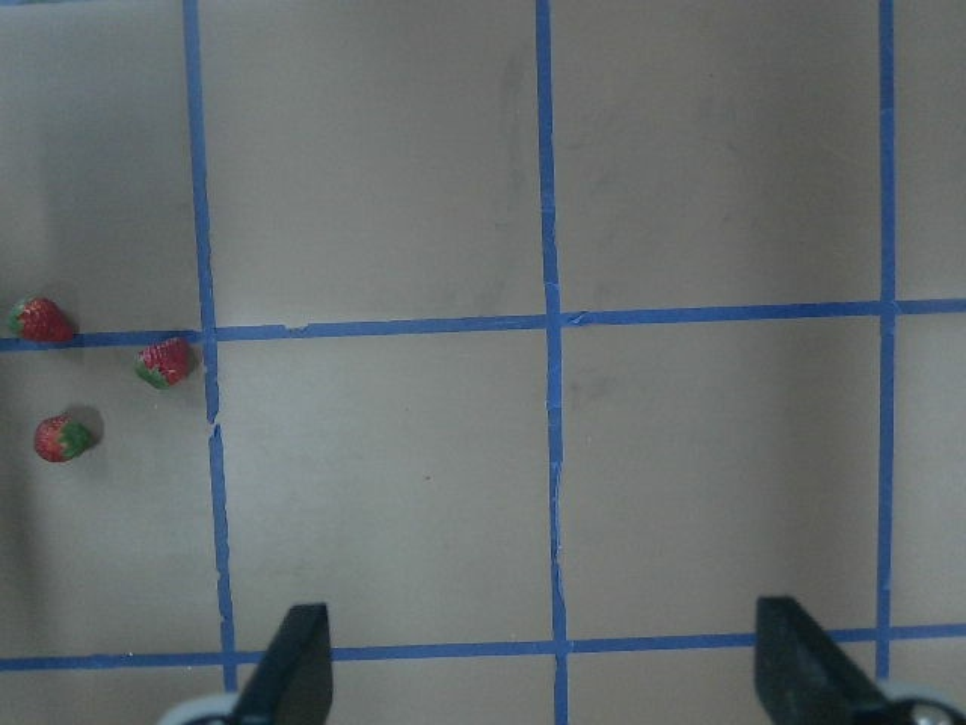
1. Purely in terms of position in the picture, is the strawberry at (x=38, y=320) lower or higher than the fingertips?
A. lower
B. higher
B
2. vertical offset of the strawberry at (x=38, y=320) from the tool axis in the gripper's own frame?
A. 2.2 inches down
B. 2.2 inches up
B
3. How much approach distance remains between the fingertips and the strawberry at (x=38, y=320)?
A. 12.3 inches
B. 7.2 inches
A
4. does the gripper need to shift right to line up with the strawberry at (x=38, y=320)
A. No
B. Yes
A
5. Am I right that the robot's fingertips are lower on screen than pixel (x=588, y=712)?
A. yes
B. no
B
